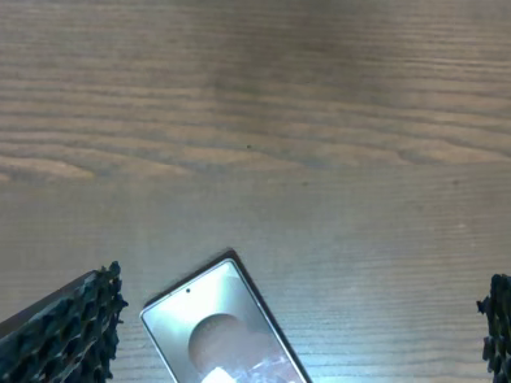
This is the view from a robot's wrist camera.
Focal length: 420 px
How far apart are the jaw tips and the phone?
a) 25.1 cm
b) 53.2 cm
a) 25.1 cm
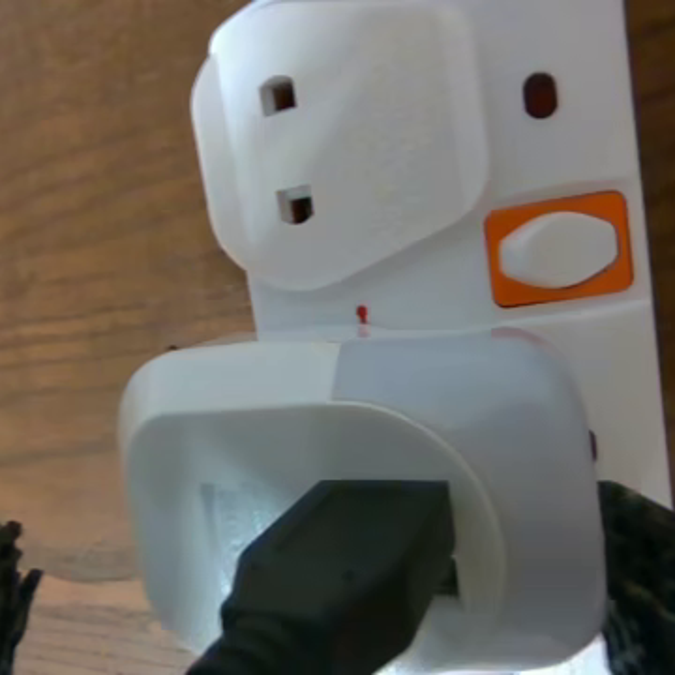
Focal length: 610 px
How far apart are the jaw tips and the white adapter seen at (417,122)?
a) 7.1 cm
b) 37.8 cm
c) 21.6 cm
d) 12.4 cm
a) 7.1 cm
